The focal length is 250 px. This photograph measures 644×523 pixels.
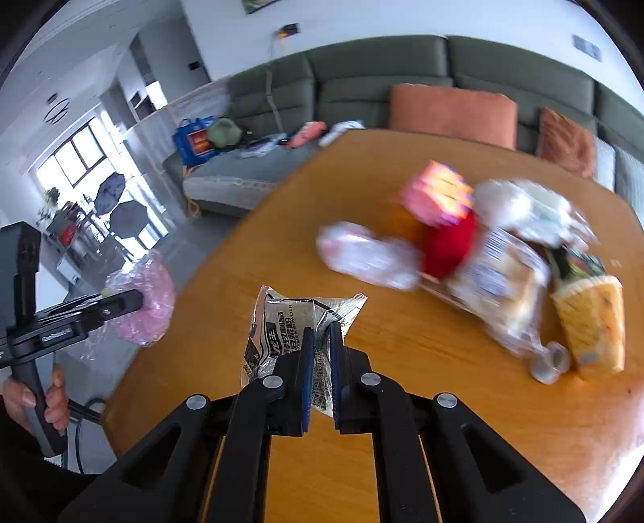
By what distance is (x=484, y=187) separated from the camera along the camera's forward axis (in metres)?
0.211

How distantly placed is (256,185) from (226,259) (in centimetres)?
80.1

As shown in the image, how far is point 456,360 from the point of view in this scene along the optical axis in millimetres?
175

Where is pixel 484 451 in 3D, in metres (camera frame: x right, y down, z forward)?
(0.046, 0.050, 0.044)

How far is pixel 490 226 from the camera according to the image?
198mm

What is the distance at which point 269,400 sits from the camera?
70mm

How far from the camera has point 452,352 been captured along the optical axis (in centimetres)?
18.0

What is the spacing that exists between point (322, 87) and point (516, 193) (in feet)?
4.543

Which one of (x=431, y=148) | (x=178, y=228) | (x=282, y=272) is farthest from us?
(x=178, y=228)

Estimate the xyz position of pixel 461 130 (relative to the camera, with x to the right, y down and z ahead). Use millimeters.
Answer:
(542, -549, 738)

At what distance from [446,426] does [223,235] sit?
169.3 centimetres

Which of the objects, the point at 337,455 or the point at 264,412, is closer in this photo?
the point at 264,412

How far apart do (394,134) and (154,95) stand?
377.4 cm

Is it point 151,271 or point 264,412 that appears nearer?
point 264,412

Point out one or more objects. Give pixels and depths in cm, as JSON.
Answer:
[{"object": "silver printed wrapper", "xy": [282, 330], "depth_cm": 13.0}]

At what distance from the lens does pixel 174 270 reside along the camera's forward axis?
1495mm

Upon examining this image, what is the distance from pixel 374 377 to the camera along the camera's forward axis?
3.10 inches

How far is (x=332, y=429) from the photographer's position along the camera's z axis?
0.540 ft
